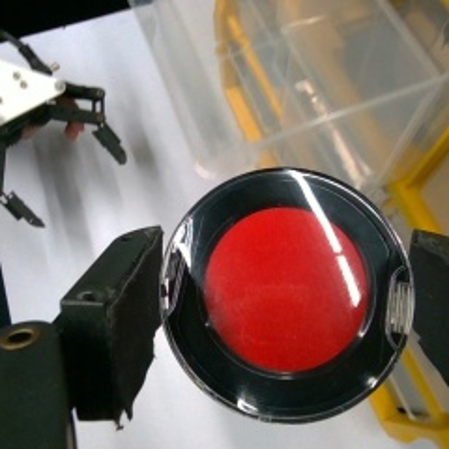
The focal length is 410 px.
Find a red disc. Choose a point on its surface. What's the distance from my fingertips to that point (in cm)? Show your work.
Where the fingertips would meet: at (276, 255), depth ≈ 11.2 cm
Red disc: at (285, 285), depth ≈ 8.3 cm
Forward = object depth − fingertip depth = 8.3 − 11.2 = -2.9 cm
Right of the fingertips ≈ 0.0 cm
Down from the fingertips ≈ 0.4 cm
Distance = √(forward² + right² + down²) = √((-2.9)² + 0.0² + 0.4²) = 2.9 cm
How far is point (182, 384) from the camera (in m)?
0.36
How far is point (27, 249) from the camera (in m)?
0.41
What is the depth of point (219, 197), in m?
0.09
